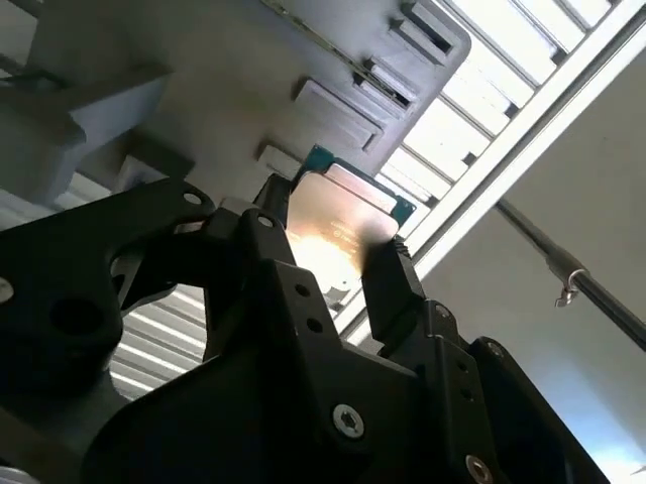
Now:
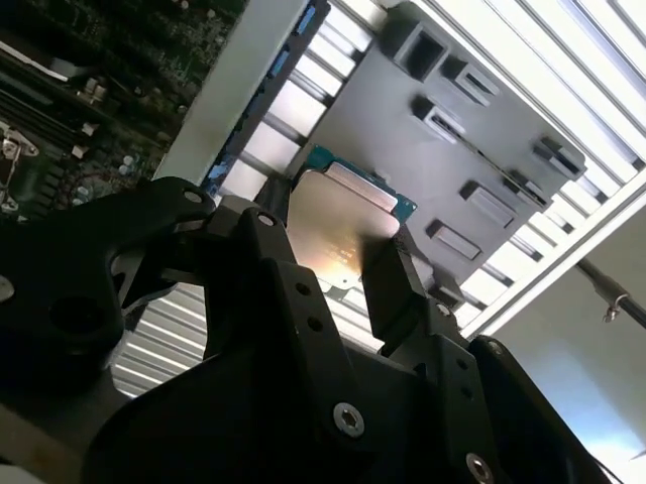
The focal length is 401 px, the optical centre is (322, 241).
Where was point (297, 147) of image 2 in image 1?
[32, 24]
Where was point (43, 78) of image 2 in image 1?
out of view
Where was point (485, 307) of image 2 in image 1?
hidden
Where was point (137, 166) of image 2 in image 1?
out of view
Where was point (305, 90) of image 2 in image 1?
out of view
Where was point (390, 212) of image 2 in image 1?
moved
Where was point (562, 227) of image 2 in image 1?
[459, 156]
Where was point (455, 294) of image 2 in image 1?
hidden
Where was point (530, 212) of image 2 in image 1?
[402, 128]
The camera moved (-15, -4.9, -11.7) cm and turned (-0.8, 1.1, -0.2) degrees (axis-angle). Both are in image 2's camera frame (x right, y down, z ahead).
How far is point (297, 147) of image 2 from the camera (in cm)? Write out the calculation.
Same point in image 1: (32, 24)
Lens distortion: small
Corrected for the turn = (32, 24) rotated by (0.8, -1.1, 0.2) degrees = (19, 12)
Parallax in x = 19 − 297 = -278 px
Pixels from centre = 19 − 322 = -303 px
Depth = (focal length × move right − pixels from centre × move ahead) ÷ parallax = (401 × (-15) − (-303) × (-11.7)) ÷ (-278) = (-6015 − 3545.1) ÷ (-278) = -9560.1 ÷ (-278) = 34.4 cm
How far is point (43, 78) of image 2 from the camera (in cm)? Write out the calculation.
Same point in image 1: out of view, so can't triangulate
Depth by eye ≈ 28.1 cm
